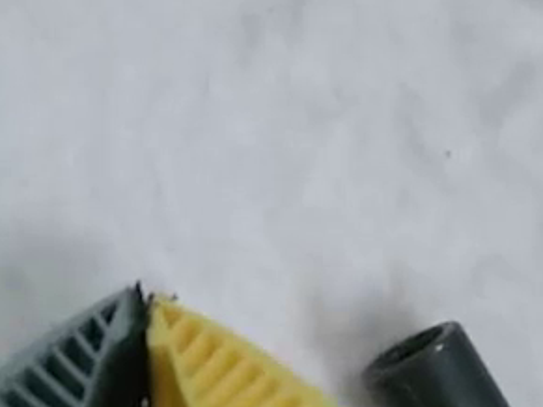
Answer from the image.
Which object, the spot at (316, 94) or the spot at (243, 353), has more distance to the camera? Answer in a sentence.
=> When the spot at (316, 94) and the spot at (243, 353) are compared by camera distance, the farther is the spot at (316, 94).
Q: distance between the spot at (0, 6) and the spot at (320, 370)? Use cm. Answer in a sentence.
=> A string stretched from the spot at (0, 6) to the spot at (320, 370) would measure 8.4 centimeters.
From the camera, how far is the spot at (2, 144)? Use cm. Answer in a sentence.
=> The range from the camera to the spot at (2, 144) is 14.3 centimeters.
